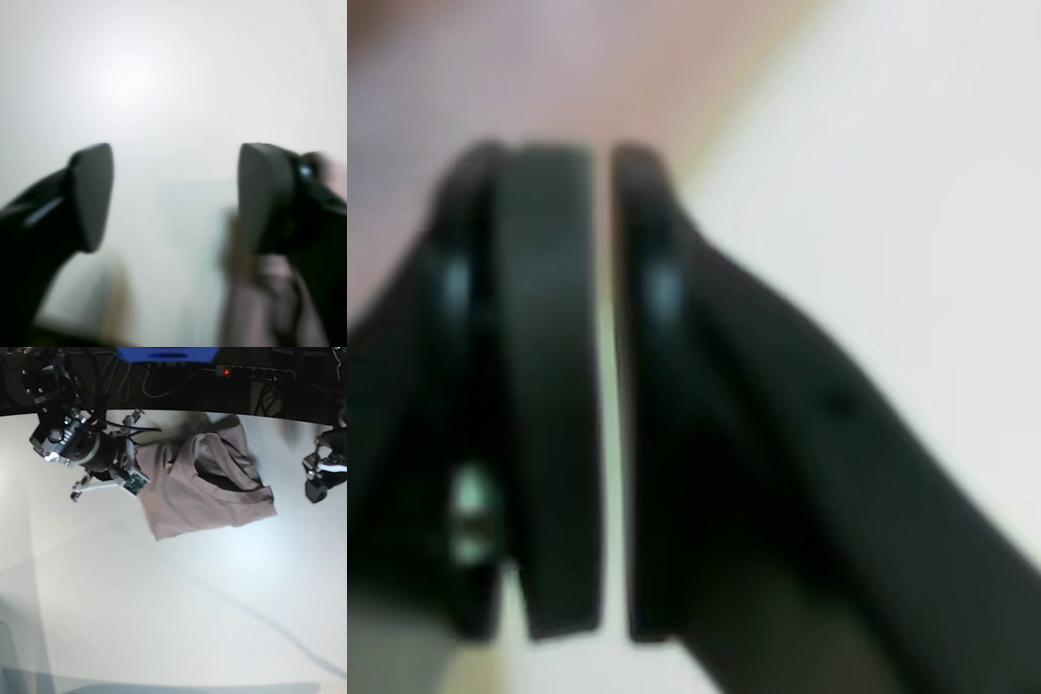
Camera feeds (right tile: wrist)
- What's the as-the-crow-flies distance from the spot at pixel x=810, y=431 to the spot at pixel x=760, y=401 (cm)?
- Approximately 0.5 cm.
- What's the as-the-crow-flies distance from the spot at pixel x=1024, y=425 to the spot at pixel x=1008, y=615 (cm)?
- Approximately 14.7 cm.
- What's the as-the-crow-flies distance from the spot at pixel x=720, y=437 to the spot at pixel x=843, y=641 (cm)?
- Approximately 2.2 cm.
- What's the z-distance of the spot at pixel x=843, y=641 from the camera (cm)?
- It's roughly 6.9 cm from the lens.
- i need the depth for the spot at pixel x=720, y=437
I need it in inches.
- Maybe 3.5 in.
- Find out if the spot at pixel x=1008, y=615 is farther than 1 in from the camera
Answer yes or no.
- Yes
